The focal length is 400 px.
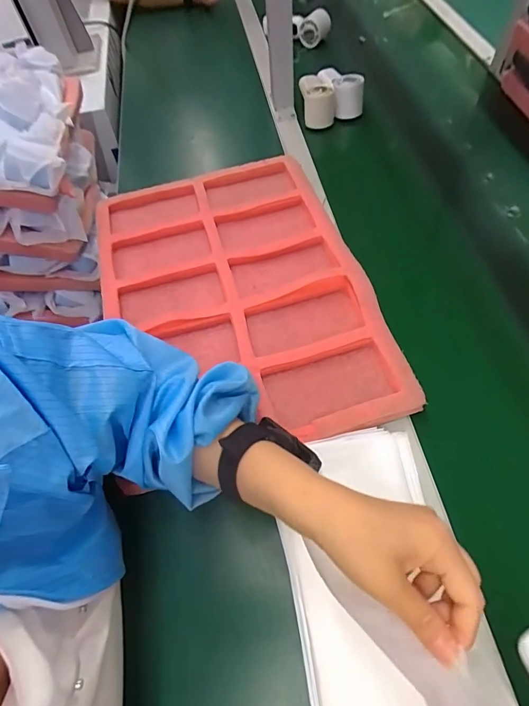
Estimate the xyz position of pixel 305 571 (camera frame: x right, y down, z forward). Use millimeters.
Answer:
(35, 187, 343)

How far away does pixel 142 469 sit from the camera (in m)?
0.35

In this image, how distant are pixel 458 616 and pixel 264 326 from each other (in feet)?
1.13

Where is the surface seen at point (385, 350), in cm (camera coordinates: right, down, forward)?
(14.1, -0.3, 46.5)

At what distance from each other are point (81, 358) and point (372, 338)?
31.3 centimetres

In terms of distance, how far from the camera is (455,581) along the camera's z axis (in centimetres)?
24.8

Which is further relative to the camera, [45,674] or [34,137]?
[34,137]

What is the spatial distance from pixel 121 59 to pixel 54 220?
0.63m

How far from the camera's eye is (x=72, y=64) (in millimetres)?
826

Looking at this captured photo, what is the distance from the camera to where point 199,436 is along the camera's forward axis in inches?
12.91

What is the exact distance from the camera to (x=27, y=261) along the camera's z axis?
625 millimetres

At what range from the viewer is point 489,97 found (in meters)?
0.86

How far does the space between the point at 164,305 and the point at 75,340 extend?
0.26m

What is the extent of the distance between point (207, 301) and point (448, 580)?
1.359 feet

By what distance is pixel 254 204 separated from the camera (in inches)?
24.10

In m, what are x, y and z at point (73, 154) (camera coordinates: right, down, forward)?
(-0.314, -0.327, 0.659)

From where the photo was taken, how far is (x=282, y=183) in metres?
0.62

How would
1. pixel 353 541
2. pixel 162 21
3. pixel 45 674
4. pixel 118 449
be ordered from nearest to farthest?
pixel 45 674
pixel 353 541
pixel 118 449
pixel 162 21

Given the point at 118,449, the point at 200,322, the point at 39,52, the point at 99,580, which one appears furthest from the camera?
the point at 39,52

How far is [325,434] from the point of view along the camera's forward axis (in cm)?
41.7

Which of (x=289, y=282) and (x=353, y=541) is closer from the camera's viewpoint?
(x=353, y=541)

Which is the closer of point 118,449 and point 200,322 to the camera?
point 118,449

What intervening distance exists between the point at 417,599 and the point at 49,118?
2.383ft
